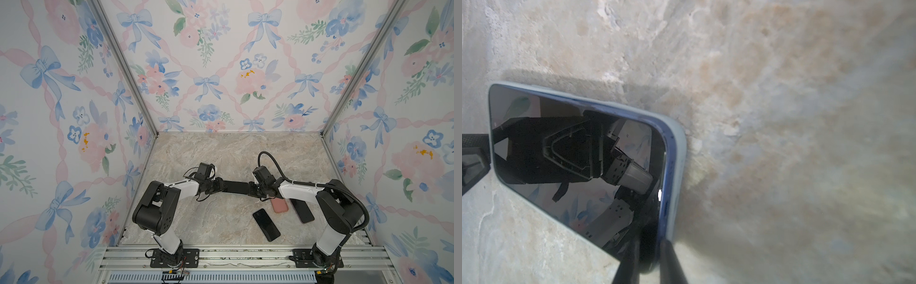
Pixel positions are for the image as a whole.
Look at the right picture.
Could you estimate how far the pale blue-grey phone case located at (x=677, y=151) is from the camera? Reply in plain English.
9.2 centimetres from the camera.
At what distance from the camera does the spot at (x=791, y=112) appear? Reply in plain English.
It's 8.4 centimetres away.
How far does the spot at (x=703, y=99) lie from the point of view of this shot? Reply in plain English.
The camera is 9.2 centimetres from the spot at (x=703, y=99).
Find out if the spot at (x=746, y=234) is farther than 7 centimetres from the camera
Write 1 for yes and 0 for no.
1
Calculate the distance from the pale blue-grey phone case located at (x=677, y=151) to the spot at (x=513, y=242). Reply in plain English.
Roughly 17.8 centimetres in a straight line.
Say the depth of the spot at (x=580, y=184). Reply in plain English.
Looks like 10.5 centimetres.
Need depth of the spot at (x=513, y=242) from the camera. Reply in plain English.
Roughly 15.9 centimetres from the viewpoint.
